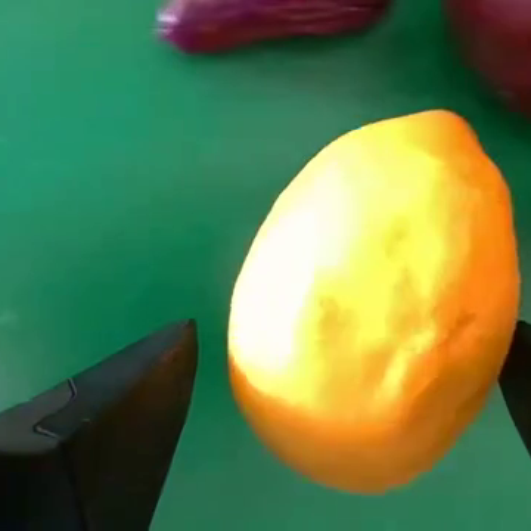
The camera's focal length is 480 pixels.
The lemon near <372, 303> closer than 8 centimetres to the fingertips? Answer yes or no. Yes
